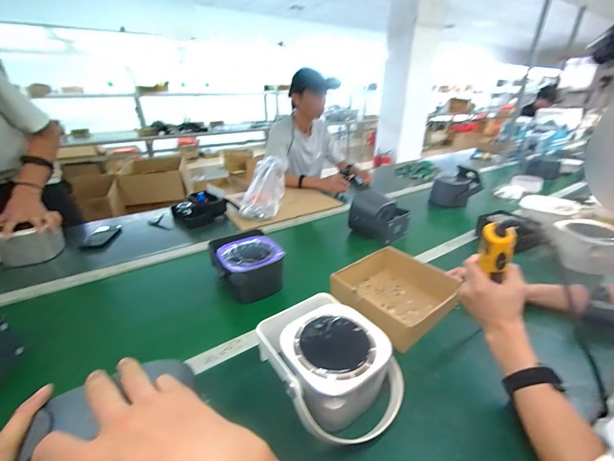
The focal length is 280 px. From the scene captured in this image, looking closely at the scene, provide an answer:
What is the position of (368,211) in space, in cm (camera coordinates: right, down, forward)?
(19.5, -6.0, 87.6)

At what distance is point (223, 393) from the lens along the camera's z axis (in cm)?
46.7

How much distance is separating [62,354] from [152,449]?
0.58 metres

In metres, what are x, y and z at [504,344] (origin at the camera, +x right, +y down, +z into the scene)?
(0.295, 0.170, 0.415)

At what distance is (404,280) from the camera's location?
2.271ft

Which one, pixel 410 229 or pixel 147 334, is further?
pixel 410 229

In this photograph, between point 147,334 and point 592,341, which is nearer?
point 592,341

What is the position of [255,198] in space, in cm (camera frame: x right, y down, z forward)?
(-19.6, -12.1, 106.2)

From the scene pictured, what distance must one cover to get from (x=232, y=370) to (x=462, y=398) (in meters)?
0.37

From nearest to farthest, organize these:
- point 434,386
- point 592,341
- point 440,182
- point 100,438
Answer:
point 100,438
point 434,386
point 592,341
point 440,182

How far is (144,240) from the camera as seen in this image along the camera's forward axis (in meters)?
0.93

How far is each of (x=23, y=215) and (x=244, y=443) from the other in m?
0.99

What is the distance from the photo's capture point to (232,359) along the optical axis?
0.51 metres

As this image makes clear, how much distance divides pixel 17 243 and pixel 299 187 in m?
0.98

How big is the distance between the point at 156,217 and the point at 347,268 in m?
0.79

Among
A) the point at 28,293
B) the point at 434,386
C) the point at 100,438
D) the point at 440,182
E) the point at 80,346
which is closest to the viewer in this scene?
the point at 100,438

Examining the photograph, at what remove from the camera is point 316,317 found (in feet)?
1.50

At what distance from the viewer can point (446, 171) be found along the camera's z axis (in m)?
1.65

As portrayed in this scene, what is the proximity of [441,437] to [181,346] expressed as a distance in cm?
53.8

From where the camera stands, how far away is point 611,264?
0.67 metres

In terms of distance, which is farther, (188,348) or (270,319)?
(188,348)

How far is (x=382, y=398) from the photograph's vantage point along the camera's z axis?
0.43m

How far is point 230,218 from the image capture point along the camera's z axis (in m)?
1.07
